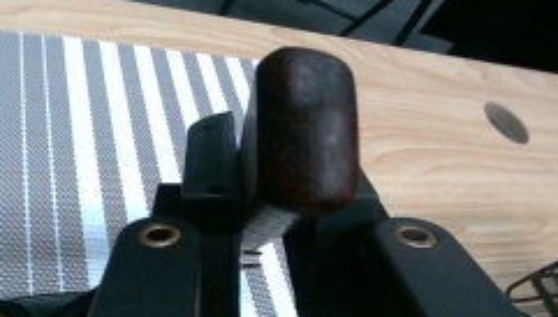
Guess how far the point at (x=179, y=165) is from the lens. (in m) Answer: 0.280 meters
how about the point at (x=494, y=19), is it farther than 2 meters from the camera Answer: no
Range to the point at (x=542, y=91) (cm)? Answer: 57.9 centimeters
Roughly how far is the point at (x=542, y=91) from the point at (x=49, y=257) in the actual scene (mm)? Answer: 542 millimeters
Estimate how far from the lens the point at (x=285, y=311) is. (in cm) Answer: 25.8 centimeters
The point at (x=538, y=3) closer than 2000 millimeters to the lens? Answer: yes
